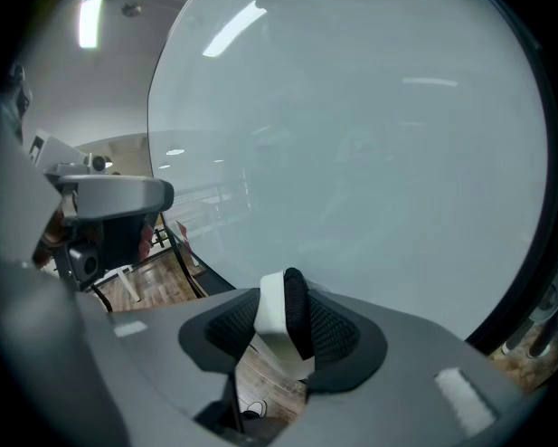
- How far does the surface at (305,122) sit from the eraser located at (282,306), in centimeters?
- approximately 13.7 centimeters
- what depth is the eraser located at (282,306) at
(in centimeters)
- approximately 9.7 centimeters
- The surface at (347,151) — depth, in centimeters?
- approximately 7.3 centimeters
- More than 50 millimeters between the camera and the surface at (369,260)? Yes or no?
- yes
